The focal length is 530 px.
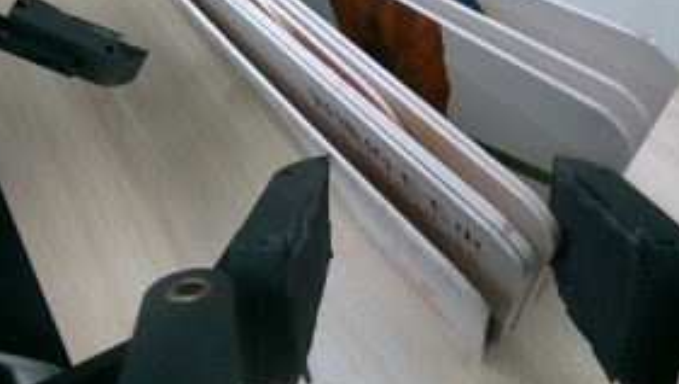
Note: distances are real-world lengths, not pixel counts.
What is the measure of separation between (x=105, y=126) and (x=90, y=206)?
0.045 meters

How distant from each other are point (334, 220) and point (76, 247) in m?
0.126

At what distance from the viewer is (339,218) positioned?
233mm

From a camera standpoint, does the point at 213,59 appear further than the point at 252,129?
Yes

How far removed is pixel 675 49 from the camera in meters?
0.216

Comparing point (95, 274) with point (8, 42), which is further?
point (95, 274)

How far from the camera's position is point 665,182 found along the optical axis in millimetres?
200

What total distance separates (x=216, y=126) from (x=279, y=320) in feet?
0.678

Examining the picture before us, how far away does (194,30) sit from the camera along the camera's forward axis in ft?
0.970

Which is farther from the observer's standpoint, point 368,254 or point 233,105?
point 233,105

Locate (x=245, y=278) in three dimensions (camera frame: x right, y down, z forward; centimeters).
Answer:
(-1.2, 1.2, 7.3)

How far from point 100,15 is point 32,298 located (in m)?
0.175

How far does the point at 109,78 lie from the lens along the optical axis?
192 mm

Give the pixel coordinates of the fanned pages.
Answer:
[414, 150]

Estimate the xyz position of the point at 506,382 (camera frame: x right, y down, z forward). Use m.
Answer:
(0.062, 0.070, 0.192)

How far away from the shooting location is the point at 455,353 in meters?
0.200

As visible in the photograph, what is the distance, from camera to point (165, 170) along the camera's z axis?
26.5 centimetres

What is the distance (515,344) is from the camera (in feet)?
0.641
